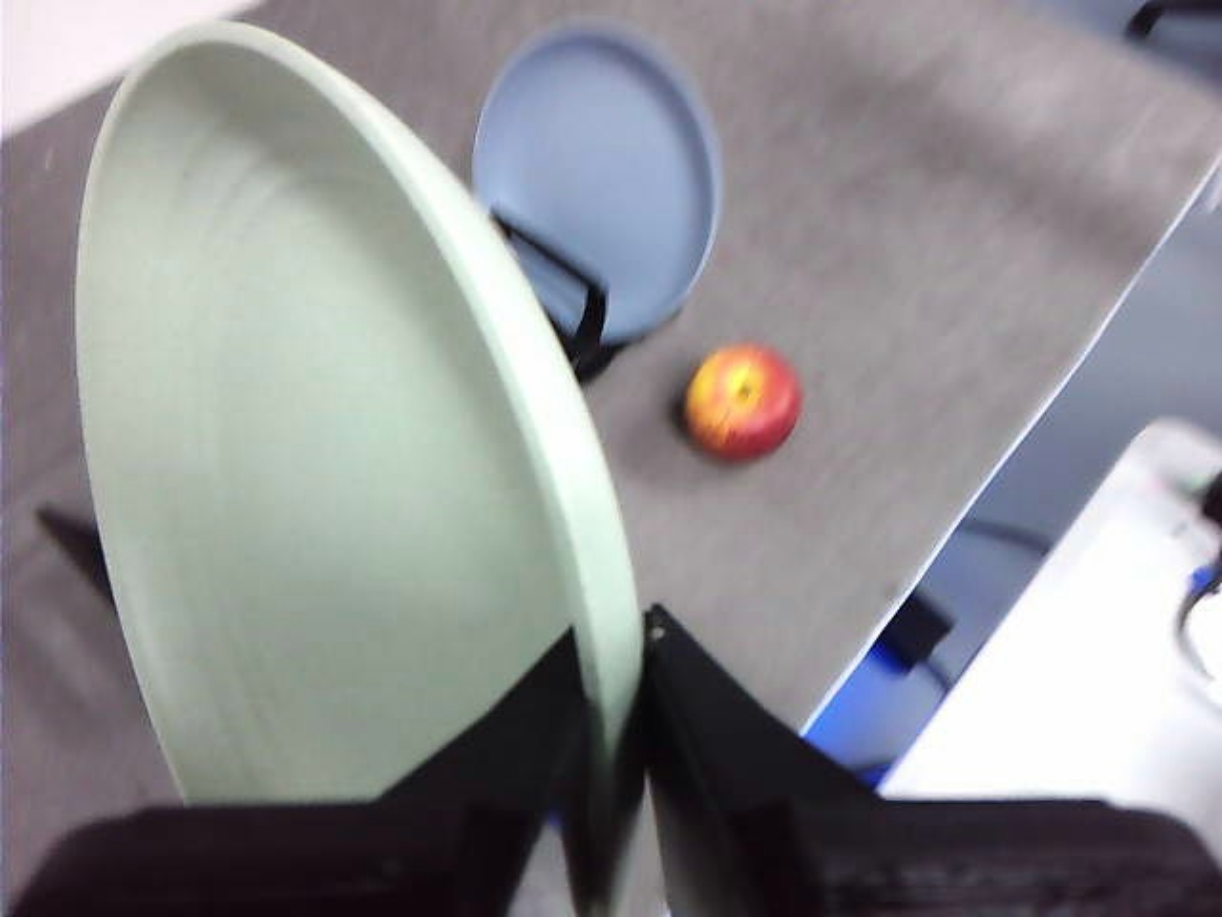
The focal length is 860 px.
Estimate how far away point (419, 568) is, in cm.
17.3
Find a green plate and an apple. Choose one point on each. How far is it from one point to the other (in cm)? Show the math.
Green plate: pixel (358, 514), depth ≈ 18.2 cm
Apple: pixel (745, 392), depth ≈ 52.1 cm
Offset across the image ≈ 13.8 cm
Depth offset = 52.1 − 18.2 = 33.9 cm
Distance = √(offset across the image² + depth offset²) = √(13.8² + 33.9²) = 36.6 cm
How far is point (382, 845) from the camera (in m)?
0.05
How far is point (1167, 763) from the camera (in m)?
0.49
